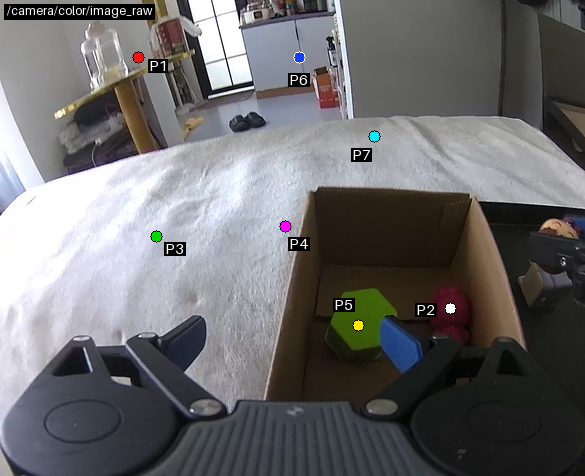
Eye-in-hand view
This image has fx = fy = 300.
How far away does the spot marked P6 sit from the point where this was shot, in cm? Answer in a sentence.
In camera coordinates, the spot marked P6 has a depth of 227.3 cm.
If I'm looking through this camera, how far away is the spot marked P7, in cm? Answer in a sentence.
In this image, the depth of the spot marked P7 is roughly 57.2 cm.
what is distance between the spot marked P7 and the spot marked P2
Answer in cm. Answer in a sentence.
The spot marked P2 lies at a distance from the spot marked P7 of about 44.9 cm.
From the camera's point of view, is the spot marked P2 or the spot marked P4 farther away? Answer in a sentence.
For the spot marked P4 versus the spot marked P2, the deeper object is the spot marked P4.
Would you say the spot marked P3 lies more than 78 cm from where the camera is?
No.
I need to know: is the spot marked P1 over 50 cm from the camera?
Yes.
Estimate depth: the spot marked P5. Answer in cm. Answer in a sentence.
The spot marked P5 appears at a camera distance of 20.1 cm.
